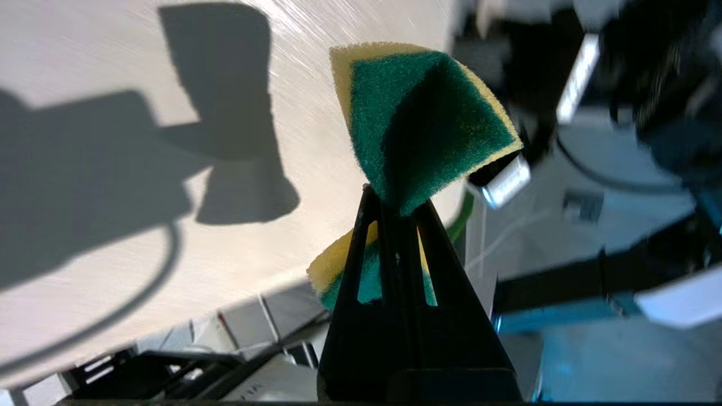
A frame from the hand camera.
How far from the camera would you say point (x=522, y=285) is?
It's roughly 0.511 meters from the lens.
